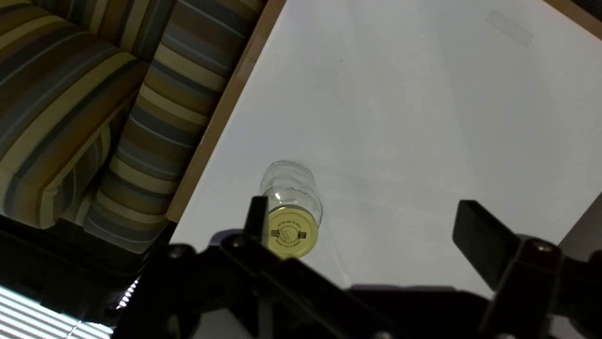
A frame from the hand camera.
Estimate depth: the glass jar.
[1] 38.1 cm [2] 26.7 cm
[1] 38.1 cm
